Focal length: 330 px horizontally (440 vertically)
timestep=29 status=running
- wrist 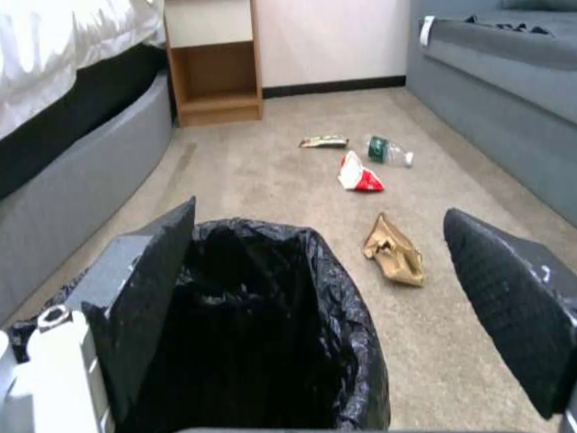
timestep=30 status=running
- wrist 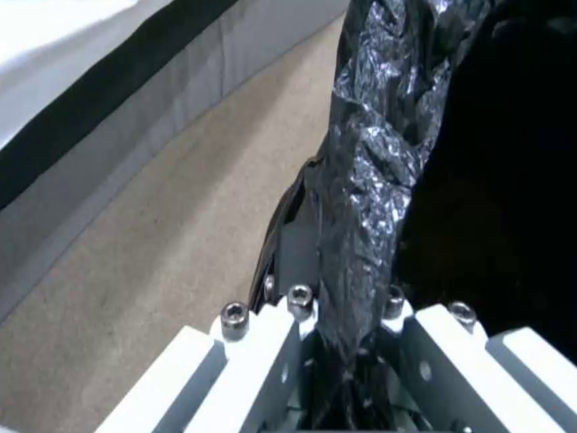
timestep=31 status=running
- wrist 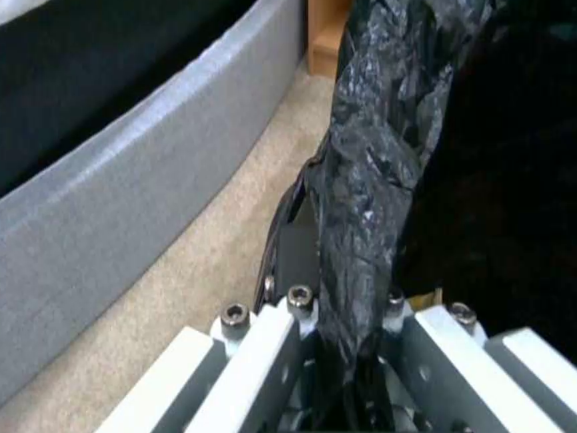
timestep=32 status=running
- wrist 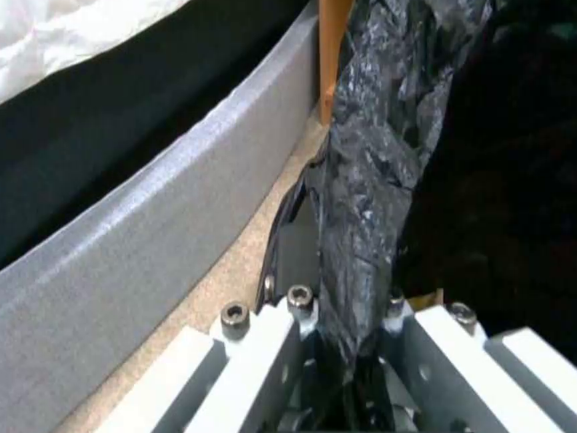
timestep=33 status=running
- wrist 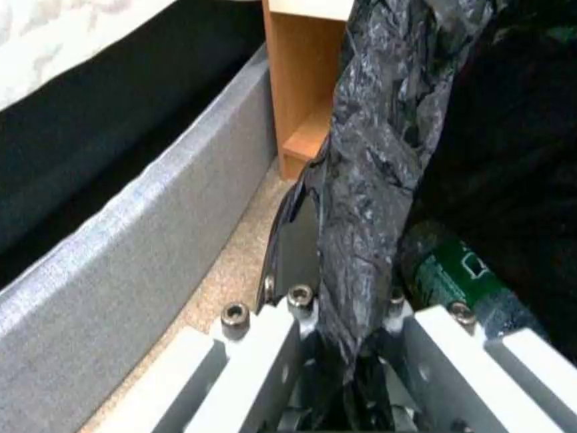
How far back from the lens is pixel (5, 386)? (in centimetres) 36.2
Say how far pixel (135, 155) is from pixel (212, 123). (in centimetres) 13.4
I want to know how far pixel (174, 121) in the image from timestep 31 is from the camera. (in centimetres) 49.9
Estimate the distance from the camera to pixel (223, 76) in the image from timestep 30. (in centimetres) 70.1
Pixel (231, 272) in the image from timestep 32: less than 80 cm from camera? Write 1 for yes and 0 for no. 1
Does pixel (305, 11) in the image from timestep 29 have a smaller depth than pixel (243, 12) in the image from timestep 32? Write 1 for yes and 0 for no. 0
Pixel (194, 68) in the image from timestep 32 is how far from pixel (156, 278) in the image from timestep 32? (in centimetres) 25.5
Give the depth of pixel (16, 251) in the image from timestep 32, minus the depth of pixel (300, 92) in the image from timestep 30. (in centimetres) -40.5
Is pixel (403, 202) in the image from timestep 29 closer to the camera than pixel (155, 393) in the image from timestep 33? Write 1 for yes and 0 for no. 0
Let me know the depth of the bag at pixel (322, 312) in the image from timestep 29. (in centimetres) 27.6
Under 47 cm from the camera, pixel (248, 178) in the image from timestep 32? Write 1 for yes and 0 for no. 0
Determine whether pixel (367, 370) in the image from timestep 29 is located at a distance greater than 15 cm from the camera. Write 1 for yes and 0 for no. 1
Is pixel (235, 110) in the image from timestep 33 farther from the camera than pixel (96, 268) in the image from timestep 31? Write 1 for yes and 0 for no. 1
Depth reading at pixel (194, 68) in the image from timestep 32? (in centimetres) 52.1
